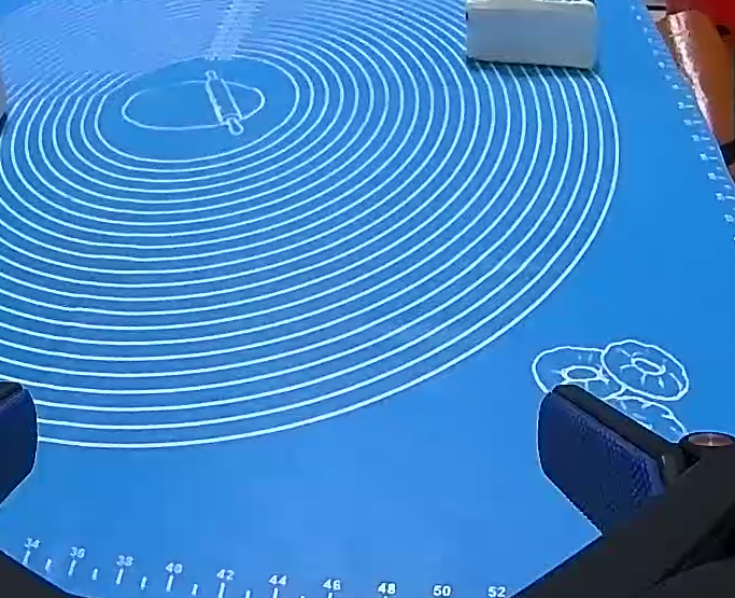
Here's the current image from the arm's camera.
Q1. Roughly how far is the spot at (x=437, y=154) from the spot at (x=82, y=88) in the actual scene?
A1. 269 millimetres

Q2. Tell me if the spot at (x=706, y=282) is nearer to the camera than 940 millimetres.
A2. Yes

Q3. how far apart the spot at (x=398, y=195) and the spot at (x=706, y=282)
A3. 175 millimetres

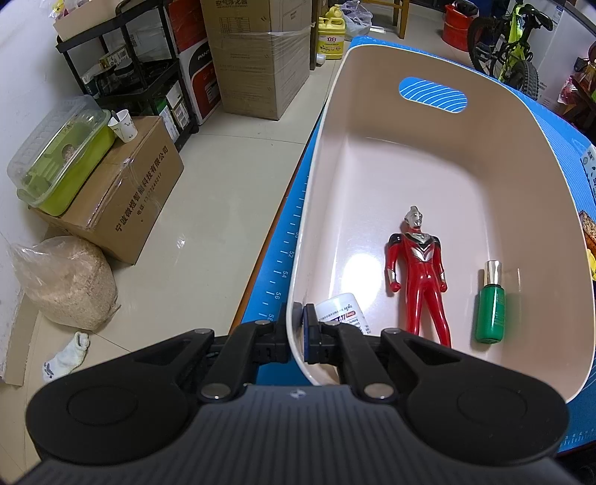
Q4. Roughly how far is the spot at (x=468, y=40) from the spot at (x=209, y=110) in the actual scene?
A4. 1581 millimetres

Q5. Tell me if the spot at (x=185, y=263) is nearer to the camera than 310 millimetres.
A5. No

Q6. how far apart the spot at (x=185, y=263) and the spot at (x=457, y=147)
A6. 710 millimetres

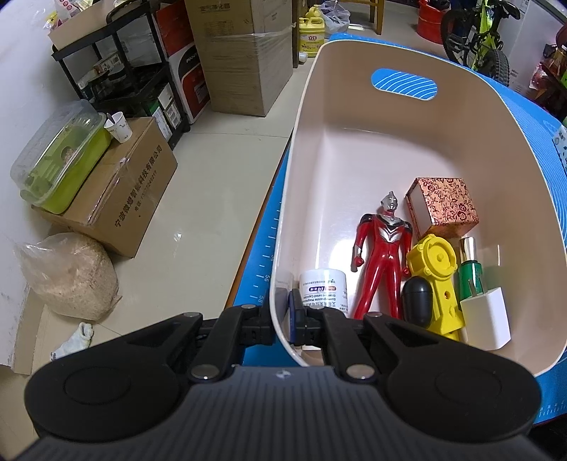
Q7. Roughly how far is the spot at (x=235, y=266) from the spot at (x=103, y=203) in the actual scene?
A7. 409 millimetres

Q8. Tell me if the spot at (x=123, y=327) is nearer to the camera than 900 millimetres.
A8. Yes

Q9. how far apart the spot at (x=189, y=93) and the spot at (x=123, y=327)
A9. 875 millimetres

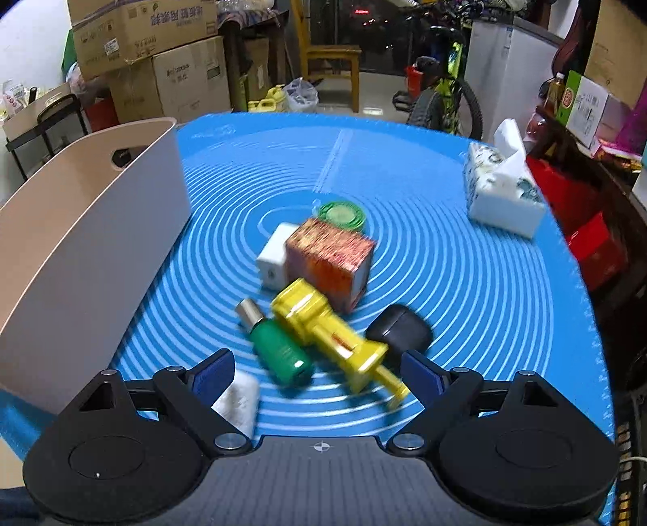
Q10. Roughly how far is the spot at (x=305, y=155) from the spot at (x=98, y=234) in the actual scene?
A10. 322 millimetres

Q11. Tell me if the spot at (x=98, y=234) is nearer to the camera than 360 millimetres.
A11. Yes

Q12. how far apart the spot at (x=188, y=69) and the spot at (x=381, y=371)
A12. 1080 millimetres

